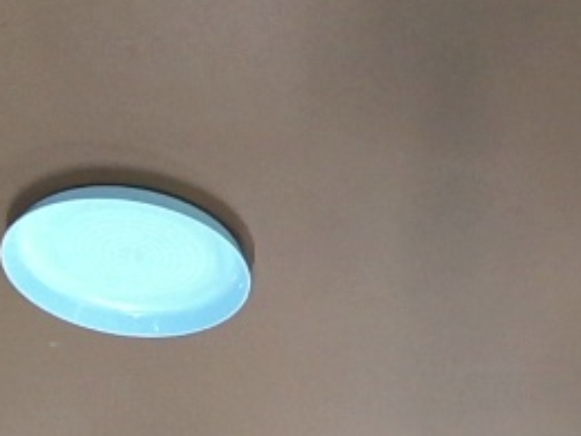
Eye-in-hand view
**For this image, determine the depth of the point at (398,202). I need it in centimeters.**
approx. 62.1 centimetres

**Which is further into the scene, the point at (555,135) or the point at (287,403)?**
the point at (287,403)

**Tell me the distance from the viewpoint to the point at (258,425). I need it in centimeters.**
approx. 93.3 centimetres

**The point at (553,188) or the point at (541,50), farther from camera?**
the point at (553,188)

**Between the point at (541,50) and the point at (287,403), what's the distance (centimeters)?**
approx. 50.4 centimetres

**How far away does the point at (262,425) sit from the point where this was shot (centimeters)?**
approx. 93.3 centimetres

